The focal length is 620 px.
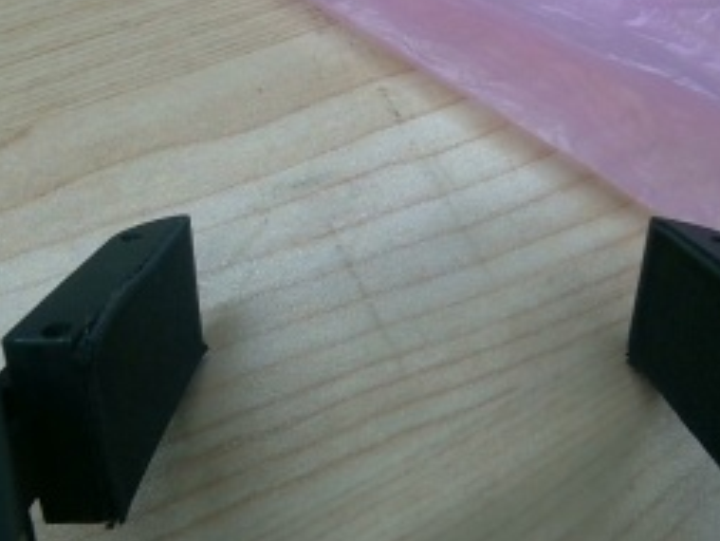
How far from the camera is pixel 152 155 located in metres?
0.12

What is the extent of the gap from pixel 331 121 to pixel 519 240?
44 millimetres

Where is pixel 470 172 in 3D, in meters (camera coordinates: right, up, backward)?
(0.022, 0.019, -0.119)

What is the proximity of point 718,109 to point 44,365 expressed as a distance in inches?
5.15

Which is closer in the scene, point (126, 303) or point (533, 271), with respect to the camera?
point (126, 303)

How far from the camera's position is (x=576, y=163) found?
0.394 ft

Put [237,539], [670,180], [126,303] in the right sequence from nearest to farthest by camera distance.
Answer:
1. [126,303]
2. [237,539]
3. [670,180]

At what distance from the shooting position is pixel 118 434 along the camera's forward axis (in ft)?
0.22

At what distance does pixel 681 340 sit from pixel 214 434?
70 mm

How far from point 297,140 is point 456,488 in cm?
7.0

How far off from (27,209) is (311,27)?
2.74 inches

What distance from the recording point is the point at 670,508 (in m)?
0.09

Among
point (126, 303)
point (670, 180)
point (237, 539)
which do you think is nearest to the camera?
point (126, 303)

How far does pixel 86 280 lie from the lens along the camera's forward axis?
72 millimetres

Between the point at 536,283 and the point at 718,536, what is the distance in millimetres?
47

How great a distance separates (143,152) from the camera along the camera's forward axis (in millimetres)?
121

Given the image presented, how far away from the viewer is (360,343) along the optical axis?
105 mm

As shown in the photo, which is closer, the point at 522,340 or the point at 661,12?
the point at 522,340

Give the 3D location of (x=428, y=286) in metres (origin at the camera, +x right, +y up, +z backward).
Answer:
(0.012, -0.003, -0.109)

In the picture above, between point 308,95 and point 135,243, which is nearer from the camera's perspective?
point 135,243

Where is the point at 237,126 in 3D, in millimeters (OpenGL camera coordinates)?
(-25, 29, -124)

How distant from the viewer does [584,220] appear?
4.52 inches

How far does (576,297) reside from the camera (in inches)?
4.26
